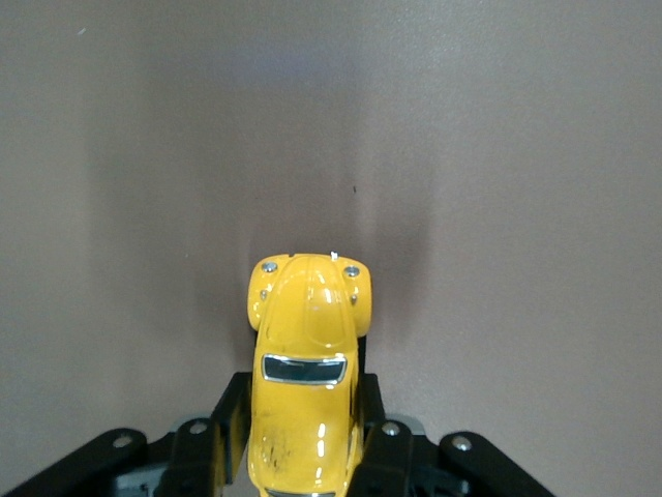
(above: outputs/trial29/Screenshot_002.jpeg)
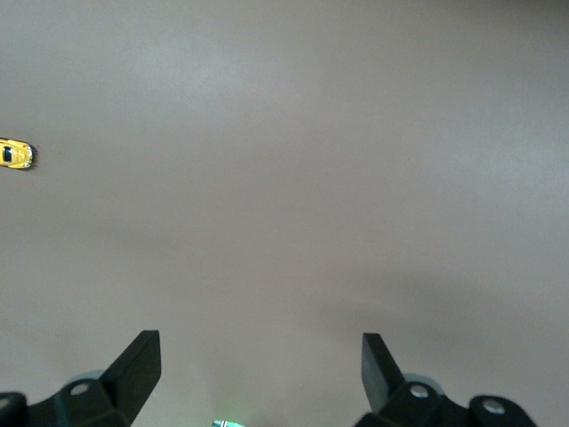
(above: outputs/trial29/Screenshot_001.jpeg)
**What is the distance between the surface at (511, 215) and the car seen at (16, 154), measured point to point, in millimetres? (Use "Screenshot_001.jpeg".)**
817

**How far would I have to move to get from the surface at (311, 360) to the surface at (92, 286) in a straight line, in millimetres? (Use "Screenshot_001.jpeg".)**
419

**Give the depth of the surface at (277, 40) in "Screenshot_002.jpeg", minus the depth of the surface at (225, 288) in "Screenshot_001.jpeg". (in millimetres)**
-445

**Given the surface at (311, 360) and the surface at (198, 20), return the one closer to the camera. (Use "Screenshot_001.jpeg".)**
surface at (198, 20)

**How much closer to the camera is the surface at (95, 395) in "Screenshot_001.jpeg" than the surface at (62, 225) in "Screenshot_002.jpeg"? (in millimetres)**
66

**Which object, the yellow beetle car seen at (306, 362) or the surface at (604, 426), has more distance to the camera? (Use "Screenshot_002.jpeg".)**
surface at (604, 426)

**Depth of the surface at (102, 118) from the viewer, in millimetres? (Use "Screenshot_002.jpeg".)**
163

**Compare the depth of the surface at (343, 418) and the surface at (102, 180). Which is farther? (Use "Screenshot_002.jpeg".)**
surface at (102, 180)

